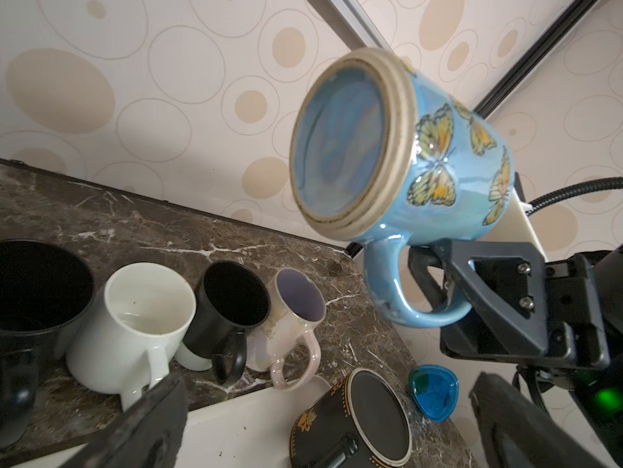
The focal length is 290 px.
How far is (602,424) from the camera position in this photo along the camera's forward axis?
0.679ft

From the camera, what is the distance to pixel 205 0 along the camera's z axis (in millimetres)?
394

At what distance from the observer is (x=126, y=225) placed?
1.468ft

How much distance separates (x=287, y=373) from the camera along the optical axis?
453 mm

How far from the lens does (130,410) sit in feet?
0.267

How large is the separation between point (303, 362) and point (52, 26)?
529 mm

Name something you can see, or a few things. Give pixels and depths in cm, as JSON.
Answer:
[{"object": "small black mug", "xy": [230, 308], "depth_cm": 40.1}, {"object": "pearly mug", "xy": [293, 321], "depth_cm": 36.3}]

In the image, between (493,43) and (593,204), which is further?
(493,43)

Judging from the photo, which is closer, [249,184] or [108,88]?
[108,88]

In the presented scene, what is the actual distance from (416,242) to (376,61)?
0.276 ft

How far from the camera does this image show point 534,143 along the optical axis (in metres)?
0.681

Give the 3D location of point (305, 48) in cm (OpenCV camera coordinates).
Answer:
(-0.9, -29.2, 48.5)

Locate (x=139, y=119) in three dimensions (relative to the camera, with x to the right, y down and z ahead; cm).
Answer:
(-26.2, -16.5, 46.5)

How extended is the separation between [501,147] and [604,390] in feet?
0.688

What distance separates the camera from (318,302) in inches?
16.64

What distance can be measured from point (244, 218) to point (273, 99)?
270 mm

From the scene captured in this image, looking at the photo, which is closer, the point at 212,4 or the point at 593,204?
the point at 212,4

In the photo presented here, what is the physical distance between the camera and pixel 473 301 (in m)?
0.159
